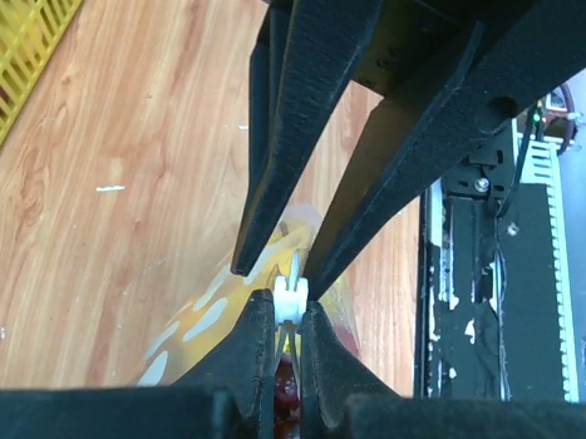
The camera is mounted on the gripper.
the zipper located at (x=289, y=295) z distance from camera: 5 inches
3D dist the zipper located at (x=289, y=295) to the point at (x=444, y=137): 2 inches
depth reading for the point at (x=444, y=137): 5 inches
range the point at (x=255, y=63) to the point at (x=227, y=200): 12 inches
